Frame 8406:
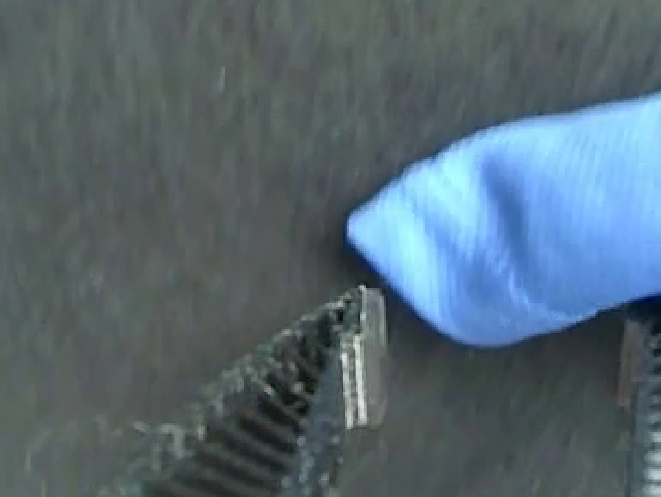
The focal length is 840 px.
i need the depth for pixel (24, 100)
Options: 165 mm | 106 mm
165 mm
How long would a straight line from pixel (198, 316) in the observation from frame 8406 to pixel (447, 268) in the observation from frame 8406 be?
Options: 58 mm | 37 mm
58 mm
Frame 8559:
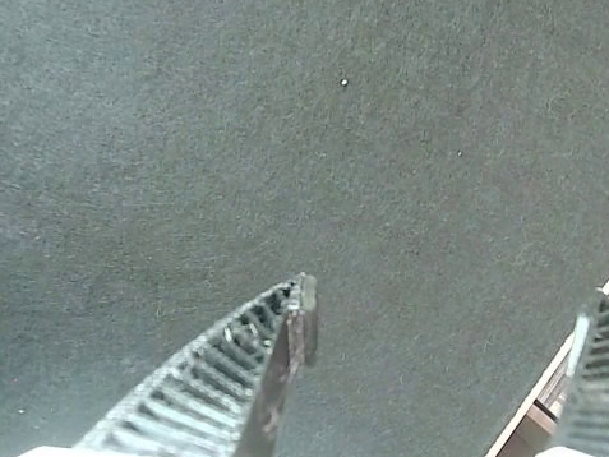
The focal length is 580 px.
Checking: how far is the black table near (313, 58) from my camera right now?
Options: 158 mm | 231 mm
231 mm
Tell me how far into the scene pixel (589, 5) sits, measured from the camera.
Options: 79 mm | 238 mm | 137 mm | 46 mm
238 mm
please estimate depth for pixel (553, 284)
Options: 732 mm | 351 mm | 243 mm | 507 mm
243 mm
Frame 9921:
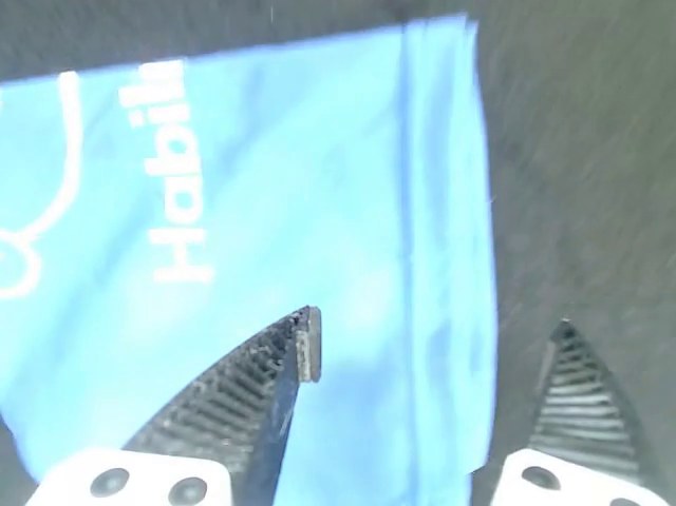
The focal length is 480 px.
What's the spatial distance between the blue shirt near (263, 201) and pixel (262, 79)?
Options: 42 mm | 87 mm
42 mm
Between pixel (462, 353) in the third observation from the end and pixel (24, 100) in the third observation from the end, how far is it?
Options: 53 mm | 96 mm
96 mm
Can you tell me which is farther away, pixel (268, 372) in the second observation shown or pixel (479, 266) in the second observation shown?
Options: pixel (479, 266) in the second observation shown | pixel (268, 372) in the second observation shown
pixel (479, 266) in the second observation shown
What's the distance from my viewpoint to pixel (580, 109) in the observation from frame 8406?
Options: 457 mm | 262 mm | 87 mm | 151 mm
151 mm
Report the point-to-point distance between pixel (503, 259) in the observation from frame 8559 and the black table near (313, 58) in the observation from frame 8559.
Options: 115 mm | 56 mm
115 mm
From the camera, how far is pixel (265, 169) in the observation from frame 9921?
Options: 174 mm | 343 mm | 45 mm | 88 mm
174 mm
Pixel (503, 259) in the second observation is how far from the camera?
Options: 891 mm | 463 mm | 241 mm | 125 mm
241 mm
